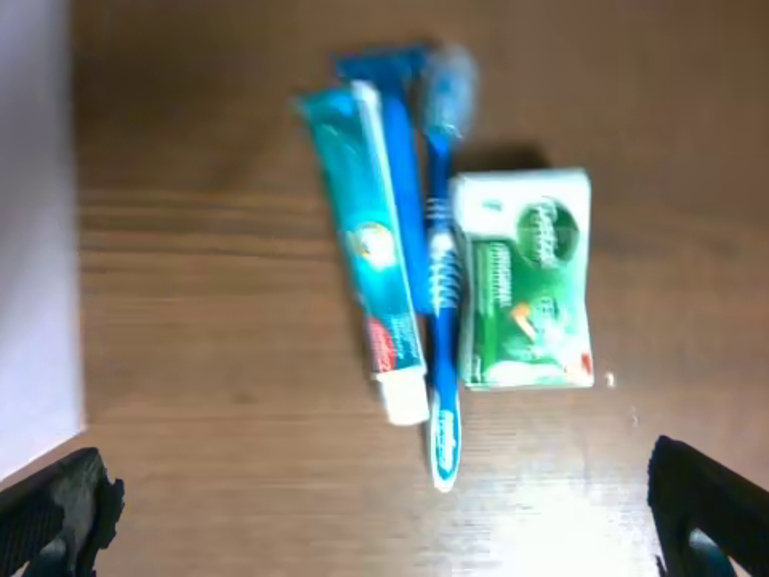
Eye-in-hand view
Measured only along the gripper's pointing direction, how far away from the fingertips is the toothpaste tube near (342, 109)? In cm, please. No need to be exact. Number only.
17
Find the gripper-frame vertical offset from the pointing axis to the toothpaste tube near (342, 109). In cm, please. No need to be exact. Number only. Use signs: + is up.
5
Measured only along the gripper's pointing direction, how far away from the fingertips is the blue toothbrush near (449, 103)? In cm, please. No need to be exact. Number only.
16
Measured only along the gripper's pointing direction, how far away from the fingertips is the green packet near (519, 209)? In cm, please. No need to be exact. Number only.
13
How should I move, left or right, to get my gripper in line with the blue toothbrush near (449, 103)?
right
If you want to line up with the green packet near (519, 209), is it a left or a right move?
right
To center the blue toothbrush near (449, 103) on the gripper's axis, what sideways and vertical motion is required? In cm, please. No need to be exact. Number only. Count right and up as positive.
[4, 5]
